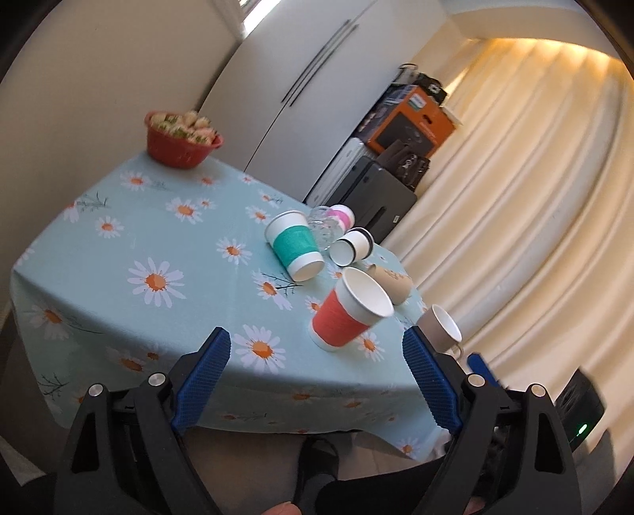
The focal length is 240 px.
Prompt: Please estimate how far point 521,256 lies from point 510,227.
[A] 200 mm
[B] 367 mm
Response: A

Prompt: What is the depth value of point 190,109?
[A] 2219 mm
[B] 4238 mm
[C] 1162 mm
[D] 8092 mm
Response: C

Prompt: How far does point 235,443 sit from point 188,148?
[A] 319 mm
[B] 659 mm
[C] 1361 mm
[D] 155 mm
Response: B

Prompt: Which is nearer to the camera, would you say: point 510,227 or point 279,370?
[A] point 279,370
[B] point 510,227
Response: A

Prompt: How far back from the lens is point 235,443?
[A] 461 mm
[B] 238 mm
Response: A

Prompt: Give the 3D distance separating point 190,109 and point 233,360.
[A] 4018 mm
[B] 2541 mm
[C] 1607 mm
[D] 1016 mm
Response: C

